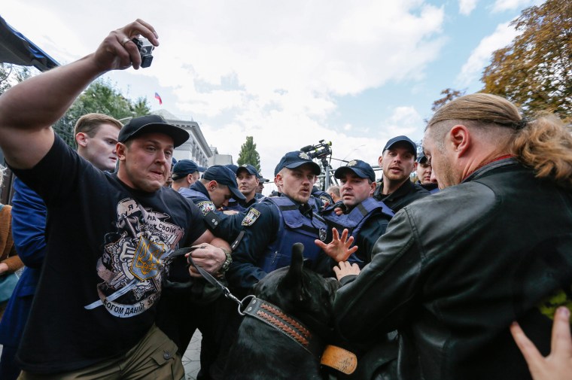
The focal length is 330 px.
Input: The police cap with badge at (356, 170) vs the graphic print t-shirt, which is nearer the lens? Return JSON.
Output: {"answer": "graphic print t-shirt"}
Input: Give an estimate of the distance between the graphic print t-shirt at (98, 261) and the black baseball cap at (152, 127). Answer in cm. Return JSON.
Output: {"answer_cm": 44.4}
